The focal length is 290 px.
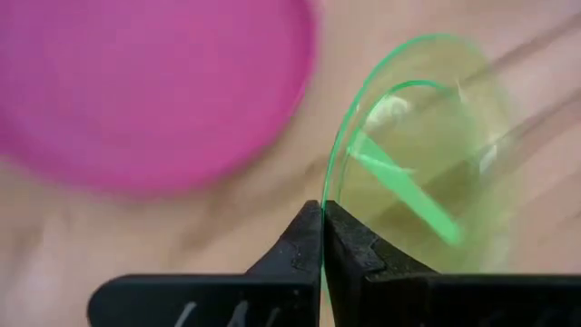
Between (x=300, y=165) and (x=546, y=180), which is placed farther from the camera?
(x=546, y=180)

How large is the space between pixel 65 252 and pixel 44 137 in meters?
0.062

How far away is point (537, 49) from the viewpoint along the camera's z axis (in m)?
0.219

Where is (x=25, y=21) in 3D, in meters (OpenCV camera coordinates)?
(-0.148, -0.080, 0.162)

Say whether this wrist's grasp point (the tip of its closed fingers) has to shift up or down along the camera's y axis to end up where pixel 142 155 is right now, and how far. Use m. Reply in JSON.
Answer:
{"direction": "up", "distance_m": 0.025}

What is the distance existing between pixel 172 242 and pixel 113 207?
0.127 feet

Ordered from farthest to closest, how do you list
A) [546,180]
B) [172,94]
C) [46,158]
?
[546,180] → [172,94] → [46,158]

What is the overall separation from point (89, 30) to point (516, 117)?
285 millimetres

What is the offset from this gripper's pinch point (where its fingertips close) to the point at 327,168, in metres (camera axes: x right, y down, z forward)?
(0.011, -0.018, 0.073)

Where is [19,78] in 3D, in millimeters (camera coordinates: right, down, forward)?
(-144, -46, 154)

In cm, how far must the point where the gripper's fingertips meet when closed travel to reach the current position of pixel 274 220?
6.9

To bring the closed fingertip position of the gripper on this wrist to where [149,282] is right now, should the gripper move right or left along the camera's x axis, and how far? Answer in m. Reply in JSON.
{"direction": "left", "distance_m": 0.027}

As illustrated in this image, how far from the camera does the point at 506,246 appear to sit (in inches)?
7.52

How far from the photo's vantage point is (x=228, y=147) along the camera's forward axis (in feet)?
0.555

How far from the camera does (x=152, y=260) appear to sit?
0.163m

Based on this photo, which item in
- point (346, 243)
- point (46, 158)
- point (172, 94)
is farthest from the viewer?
point (172, 94)

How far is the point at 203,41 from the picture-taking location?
182 mm

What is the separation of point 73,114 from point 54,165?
0.095 ft

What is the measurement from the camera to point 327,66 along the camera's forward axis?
0.639 feet

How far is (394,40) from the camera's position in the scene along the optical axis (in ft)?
0.672

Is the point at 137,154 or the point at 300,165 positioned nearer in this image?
the point at 137,154

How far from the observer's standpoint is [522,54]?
0.711 ft

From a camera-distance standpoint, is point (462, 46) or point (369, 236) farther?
point (462, 46)

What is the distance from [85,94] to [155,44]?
49 millimetres

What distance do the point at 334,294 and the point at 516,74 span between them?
225mm

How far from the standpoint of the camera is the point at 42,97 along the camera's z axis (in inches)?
6.06

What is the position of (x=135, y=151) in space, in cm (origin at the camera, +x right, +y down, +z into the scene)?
(-8.3, -0.8, 15.5)
